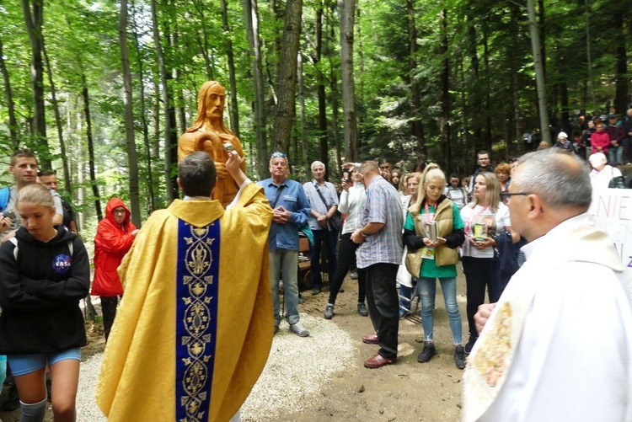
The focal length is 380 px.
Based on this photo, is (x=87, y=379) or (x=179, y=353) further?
(x=87, y=379)

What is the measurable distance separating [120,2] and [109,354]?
5413mm

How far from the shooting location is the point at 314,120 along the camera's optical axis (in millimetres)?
18703

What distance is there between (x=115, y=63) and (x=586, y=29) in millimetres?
15025

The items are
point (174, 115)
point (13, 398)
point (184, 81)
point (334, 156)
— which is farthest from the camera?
point (334, 156)

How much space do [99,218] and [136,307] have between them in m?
12.6

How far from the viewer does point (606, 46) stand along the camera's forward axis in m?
13.0

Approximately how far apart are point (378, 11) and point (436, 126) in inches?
295

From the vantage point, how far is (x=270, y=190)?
17.0ft

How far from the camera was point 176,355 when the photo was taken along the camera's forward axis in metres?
2.17

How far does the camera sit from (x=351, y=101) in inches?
310

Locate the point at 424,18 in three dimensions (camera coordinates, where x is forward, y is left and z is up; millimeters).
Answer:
(12359, -3493, 6226)

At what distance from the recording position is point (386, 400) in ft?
12.2

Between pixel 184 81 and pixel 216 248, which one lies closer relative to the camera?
pixel 216 248

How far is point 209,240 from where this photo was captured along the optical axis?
89.1 inches

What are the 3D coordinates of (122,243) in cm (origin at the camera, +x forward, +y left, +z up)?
(503, 254, -43)

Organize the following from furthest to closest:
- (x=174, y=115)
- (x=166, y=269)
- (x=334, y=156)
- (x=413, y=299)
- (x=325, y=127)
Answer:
(x=334, y=156)
(x=325, y=127)
(x=174, y=115)
(x=413, y=299)
(x=166, y=269)

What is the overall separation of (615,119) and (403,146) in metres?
7.37

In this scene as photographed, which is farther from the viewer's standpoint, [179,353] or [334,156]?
[334,156]

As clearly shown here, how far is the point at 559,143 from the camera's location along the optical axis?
1252 centimetres

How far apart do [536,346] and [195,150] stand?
3.15 meters

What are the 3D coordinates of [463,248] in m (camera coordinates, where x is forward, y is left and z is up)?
(4.45, -1.71, -0.44)

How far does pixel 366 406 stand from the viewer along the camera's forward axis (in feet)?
11.9
